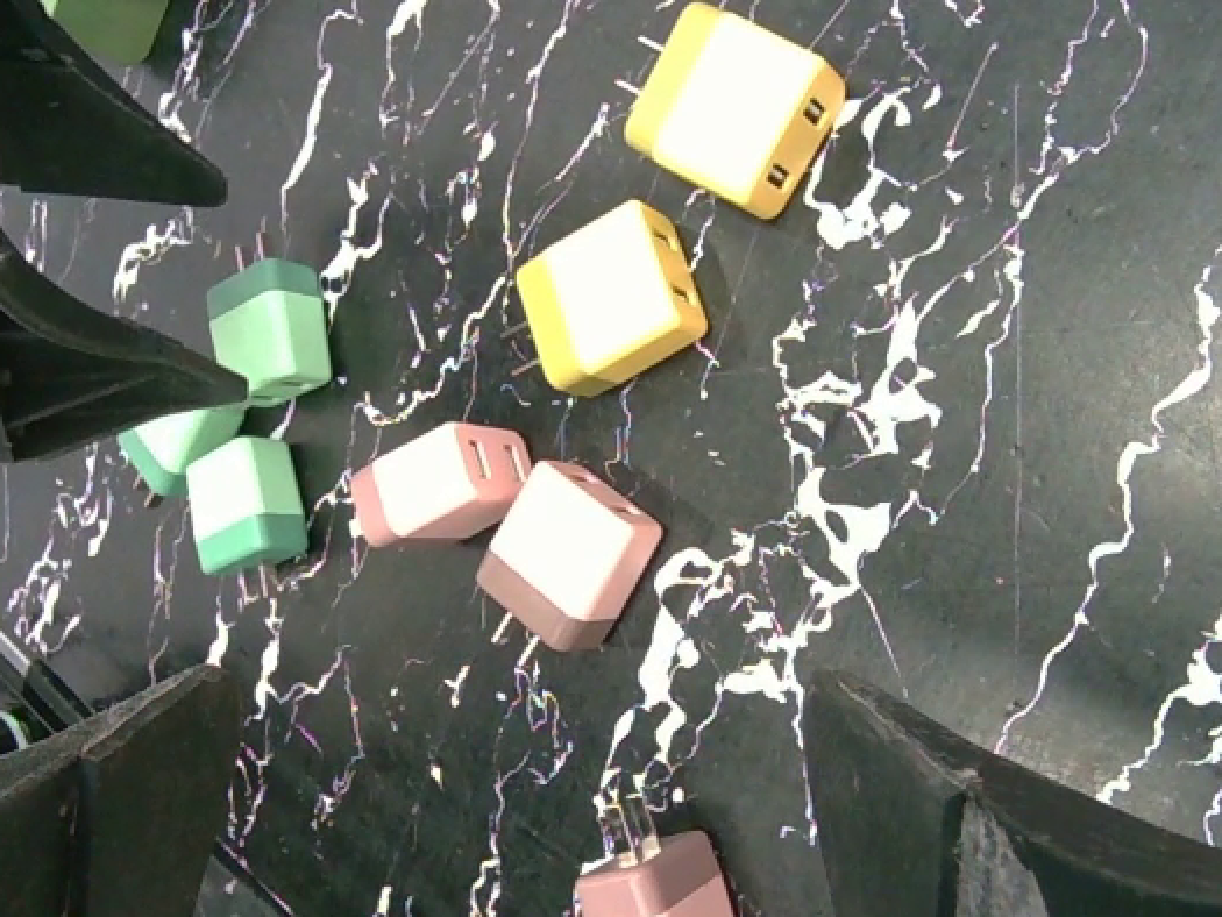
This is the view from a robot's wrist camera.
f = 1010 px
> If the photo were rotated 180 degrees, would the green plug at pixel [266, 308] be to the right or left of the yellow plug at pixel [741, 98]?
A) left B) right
B
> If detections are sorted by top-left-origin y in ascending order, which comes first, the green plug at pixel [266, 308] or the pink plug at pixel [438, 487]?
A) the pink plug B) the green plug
B
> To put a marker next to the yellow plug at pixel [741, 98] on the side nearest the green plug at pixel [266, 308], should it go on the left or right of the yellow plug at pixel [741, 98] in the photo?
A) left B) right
A
